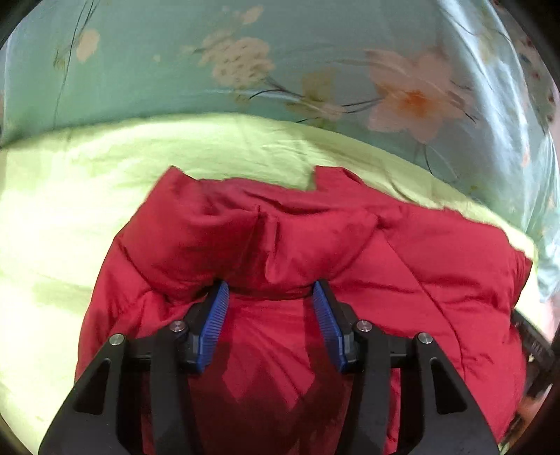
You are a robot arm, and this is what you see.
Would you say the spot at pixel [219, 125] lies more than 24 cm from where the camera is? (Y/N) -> N
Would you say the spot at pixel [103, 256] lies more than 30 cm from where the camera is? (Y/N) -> N
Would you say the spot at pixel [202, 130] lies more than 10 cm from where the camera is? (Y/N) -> Y
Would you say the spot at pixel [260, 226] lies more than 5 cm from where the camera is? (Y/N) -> Y
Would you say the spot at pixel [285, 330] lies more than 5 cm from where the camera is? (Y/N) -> Y
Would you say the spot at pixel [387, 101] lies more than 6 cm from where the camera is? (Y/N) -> Y
